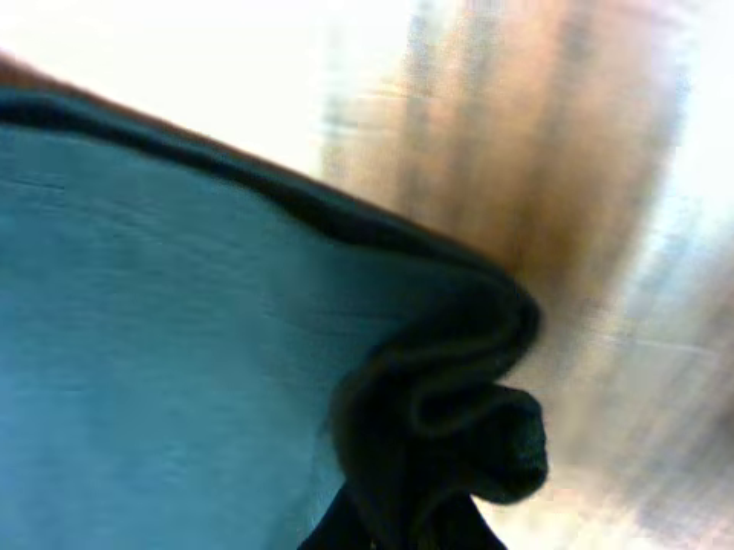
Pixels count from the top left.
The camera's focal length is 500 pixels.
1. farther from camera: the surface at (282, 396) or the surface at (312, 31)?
surface at (282, 396)
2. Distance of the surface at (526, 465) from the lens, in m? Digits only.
0.096
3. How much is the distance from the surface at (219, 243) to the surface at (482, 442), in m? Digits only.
0.061
